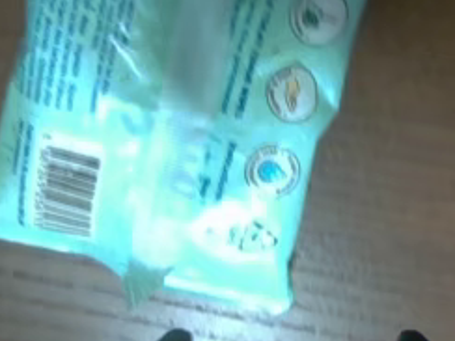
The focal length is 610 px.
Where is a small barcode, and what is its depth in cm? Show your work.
Position in the image: (68, 183)
Edges: (38, 187), (93, 194)
Size in the image = √((93 − 38)² + (194 − 187)²) = 55 px
Real size ≈ 1.3 cm
Depth = focal length × real size / size in the image = 610 × 1.3 / 55 = 14.4 cm
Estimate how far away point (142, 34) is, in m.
0.13
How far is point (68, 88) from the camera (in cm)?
13.3
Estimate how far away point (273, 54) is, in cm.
13.4
